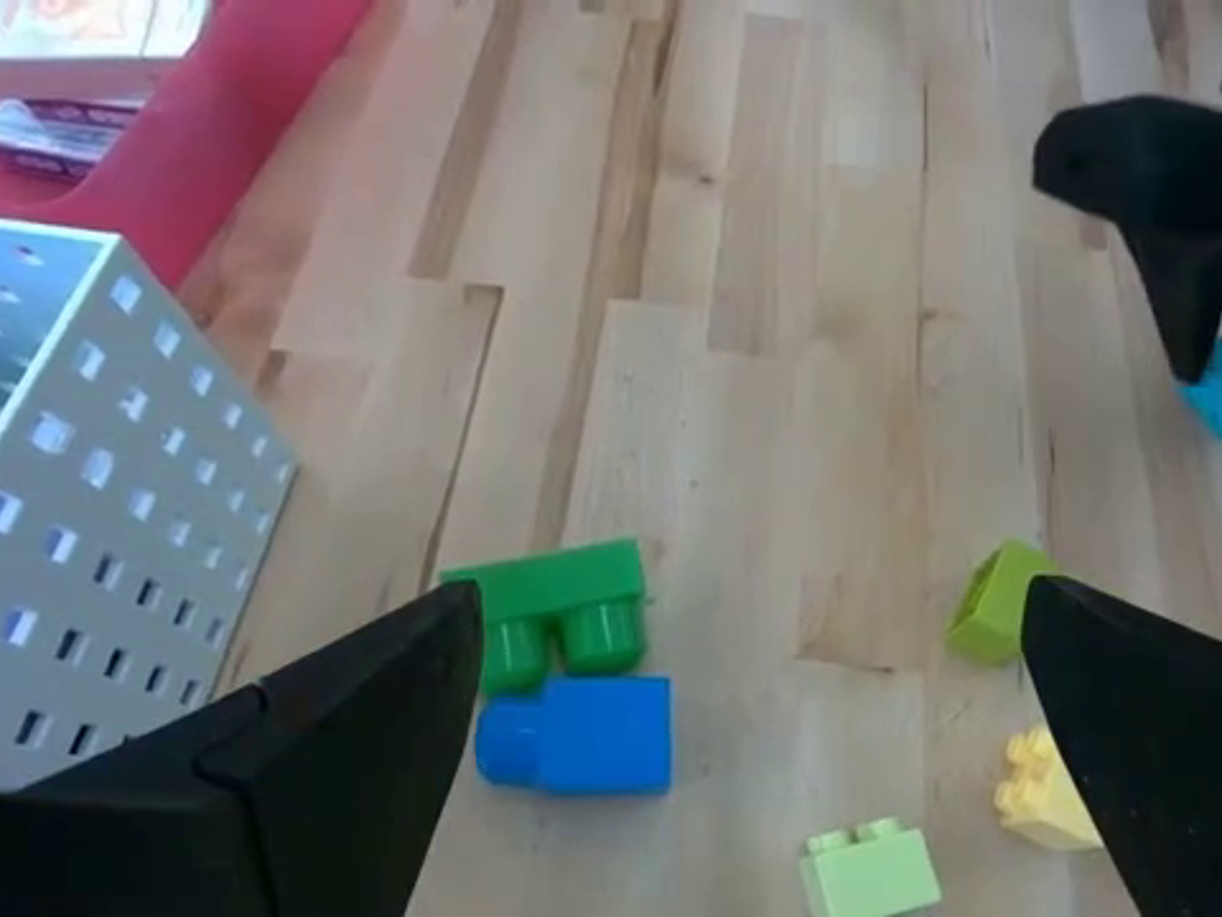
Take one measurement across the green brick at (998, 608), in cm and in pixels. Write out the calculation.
Real size ≈ 4.3 cm
Edge pixels: (975, 659), (1028, 546)
Apparent size = √((1028 - 975)² + (659 - 546)²) = 125 px
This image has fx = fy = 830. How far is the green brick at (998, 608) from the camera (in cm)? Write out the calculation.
Distance from the camera = focal length · real size / apparent size = 830 · 4.3 / 125 = 28.6 cm
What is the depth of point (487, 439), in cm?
31.8
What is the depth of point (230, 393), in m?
0.256
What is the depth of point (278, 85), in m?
0.369
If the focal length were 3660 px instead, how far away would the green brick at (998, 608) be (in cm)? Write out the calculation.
Distance from the camera = focal length · real size / apparent size = 3660 · 4.3 / 125 = 125.9 cm
